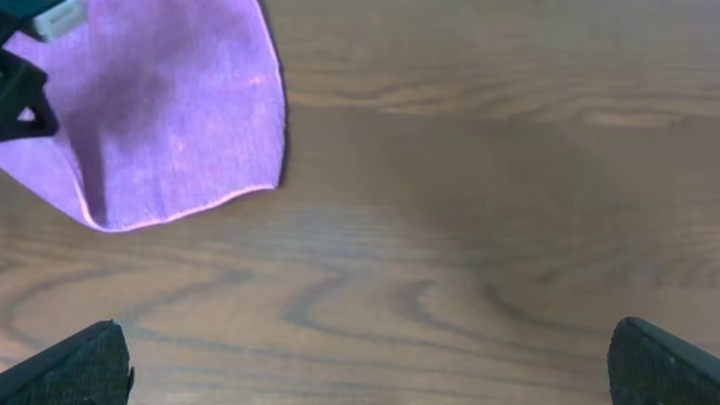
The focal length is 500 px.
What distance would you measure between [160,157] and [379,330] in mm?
262

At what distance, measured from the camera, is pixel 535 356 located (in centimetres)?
42.7

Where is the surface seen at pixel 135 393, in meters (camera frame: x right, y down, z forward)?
(-0.173, 0.148, 0.391)

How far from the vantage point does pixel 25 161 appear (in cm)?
46.1

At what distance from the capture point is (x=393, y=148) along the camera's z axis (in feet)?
1.653

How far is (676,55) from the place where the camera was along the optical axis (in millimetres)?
590

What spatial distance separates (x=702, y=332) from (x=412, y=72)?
37.3cm

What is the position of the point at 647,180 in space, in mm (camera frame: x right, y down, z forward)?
(297, -23, 511)

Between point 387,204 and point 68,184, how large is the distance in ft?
0.973

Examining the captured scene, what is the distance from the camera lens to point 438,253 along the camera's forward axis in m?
0.459

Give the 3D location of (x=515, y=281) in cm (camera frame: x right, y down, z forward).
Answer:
(14.0, 7.1, 45.4)

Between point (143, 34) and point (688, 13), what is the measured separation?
67.1 centimetres

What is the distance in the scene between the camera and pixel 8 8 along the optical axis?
328 millimetres

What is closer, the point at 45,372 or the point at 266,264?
the point at 45,372

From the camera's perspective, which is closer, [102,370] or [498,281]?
[102,370]

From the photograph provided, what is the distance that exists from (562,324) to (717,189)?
0.786 ft

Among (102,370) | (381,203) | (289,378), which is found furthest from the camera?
(381,203)

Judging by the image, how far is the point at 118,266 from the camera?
0.431 metres

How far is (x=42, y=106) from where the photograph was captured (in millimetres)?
373

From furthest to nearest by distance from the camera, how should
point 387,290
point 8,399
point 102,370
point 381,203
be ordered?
point 381,203, point 387,290, point 102,370, point 8,399

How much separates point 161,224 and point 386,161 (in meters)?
0.218

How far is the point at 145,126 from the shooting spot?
489mm

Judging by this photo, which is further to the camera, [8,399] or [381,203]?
[381,203]
